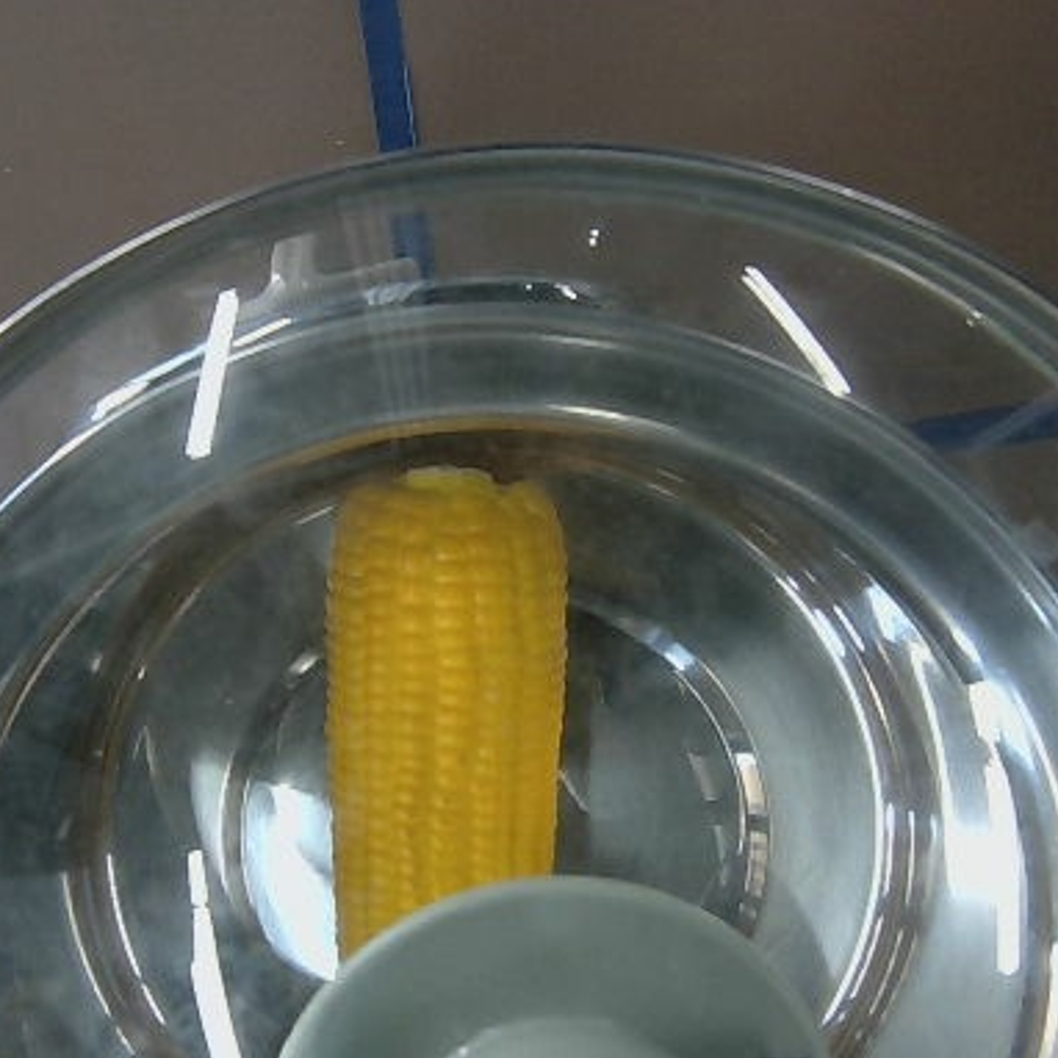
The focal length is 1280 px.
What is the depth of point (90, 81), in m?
0.331
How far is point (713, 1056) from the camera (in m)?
0.149
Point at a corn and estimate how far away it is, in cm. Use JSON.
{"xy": [447, 583], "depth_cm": 25.5}
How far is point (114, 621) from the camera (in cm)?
24.3
